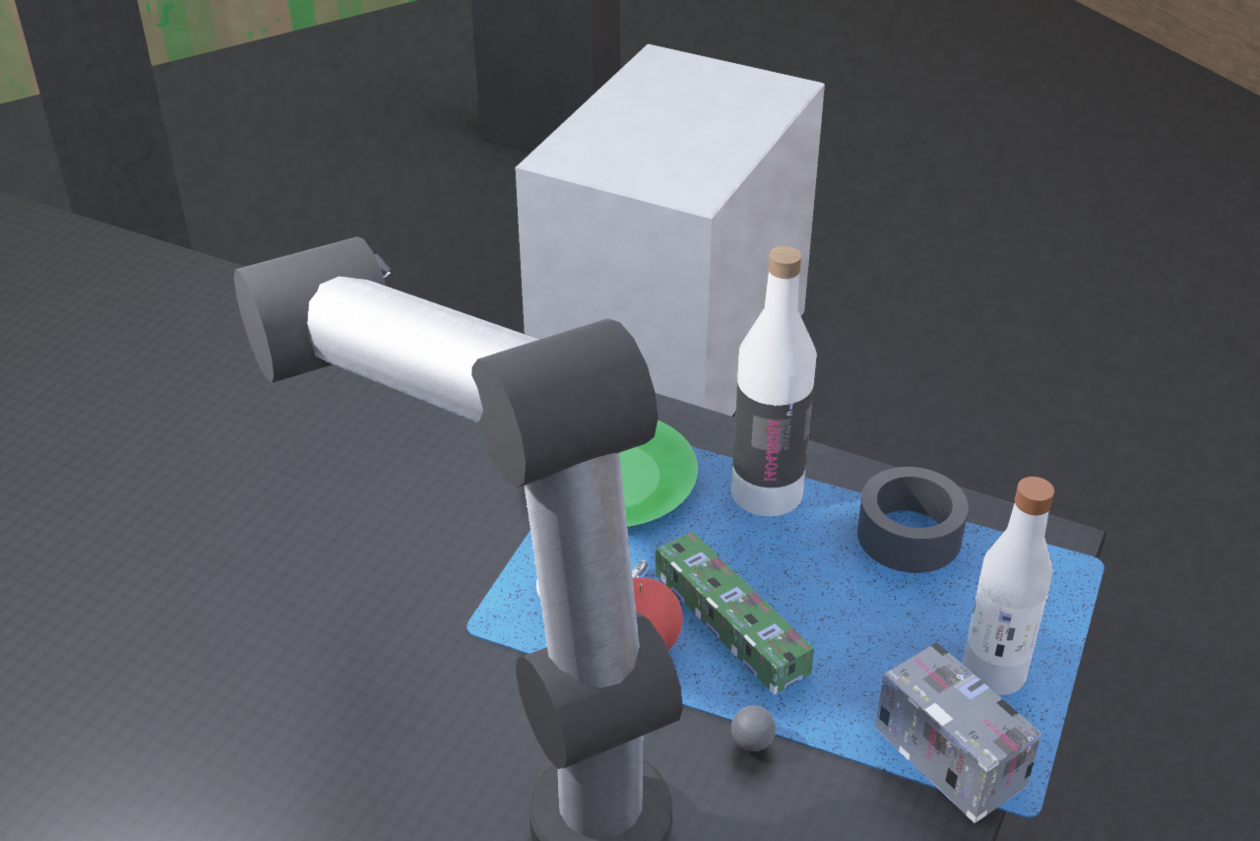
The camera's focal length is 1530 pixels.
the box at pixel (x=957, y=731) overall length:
0.15m.
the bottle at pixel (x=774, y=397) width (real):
0.07m.
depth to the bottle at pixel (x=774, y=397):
1.50m.
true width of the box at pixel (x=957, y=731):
0.10m.
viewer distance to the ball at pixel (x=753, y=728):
1.34m.
